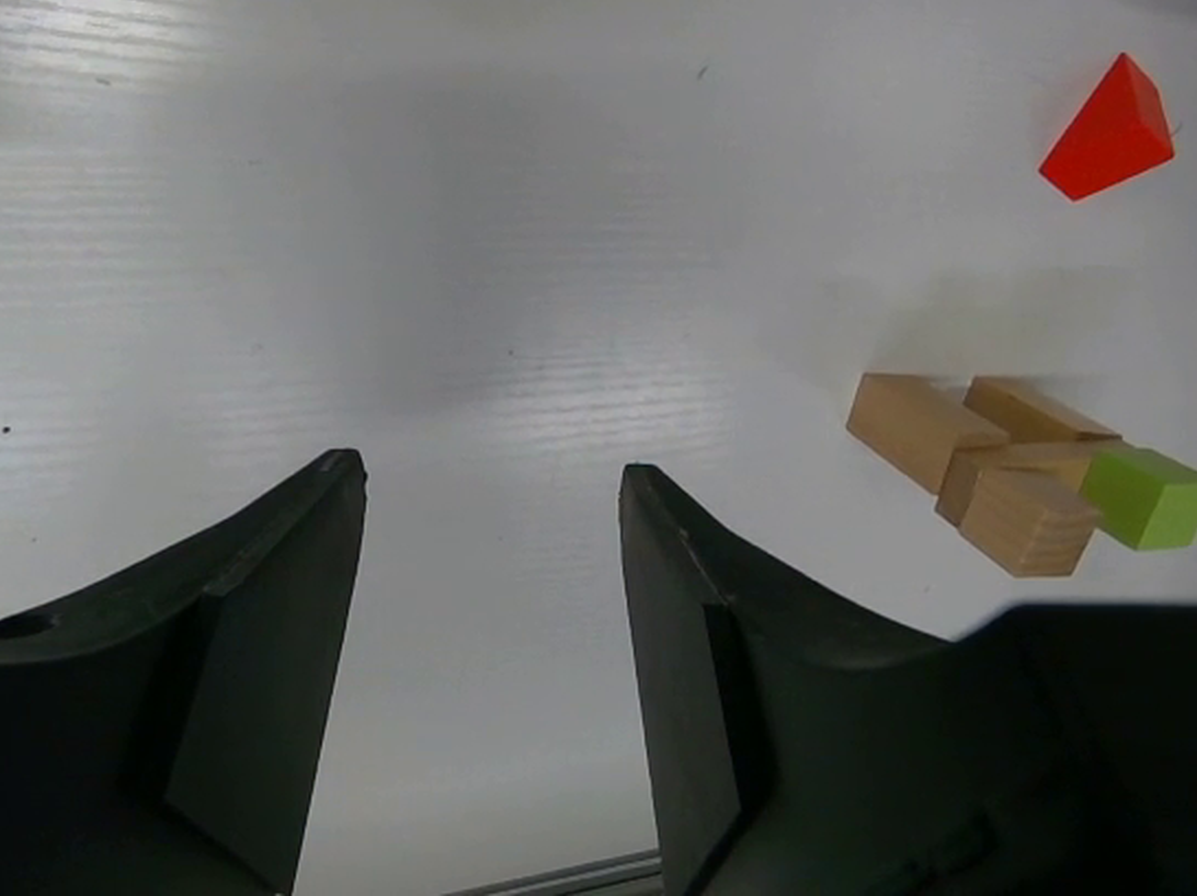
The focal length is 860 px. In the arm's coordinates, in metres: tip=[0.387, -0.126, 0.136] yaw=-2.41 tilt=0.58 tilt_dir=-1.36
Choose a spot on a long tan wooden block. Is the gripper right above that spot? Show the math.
Long tan wooden block: at (904, 415)
Going straight down, the gripper lands at: (377, 287)
Offset right in the image ≈ 0.180 m
Offset up in the image ≈ -0.055 m
Image right, in the arm's axes = (cos(yaw), sin(yaw)) = (cos(-2.41), sin(-2.41)) = (-0.744, -0.668)
Image up, in the arm's axes = (-sin(yaw), cos(yaw)) = (0.668, -0.744)
Move = offset right * image right + offset up * image up = 0.180 * (-0.744, -0.668) + (-0.055) * (0.668, -0.744) = (-0.171, -0.079) m
Goal = tip + move = (0.387, -0.126) + (-0.171, -0.079) = (0.216, -0.205) m
Distance to move = sqrt((-0.171)^2 + (-0.079)^2) = 0.188 m
Lined up (within 0.02 m)? 0.188 >= 0.02, so no
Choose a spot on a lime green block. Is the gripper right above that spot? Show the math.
Lime green block: at (1152, 500)
Going straight down, the gripper lands at: (377, 287)
Offset right in the image ≈ 0.227 m
Offset up in the image ≈ -0.066 m
Image right, in the arm's axes = (cos(yaw), sin(yaw)) = (cos(-2.41), sin(-2.41)) = (-0.744, -0.668)
Image up, in the arm's axes = (-sin(yaw), cos(yaw)) = (0.668, -0.744)
Move = offset right * image right + offset up * image up = 0.227 * (-0.744, -0.668) + (-0.066) * (0.668, -0.744) = (-0.213, -0.103) m
Goal = tip + move = (0.387, -0.126) + (-0.213, -0.103) = (0.174, -0.229) m
Distance to move = sqrt((-0.213)^2 + (-0.103)^2) = 0.237 m
Lined up (within 0.02 m)? 0.237 >= 0.02, so no
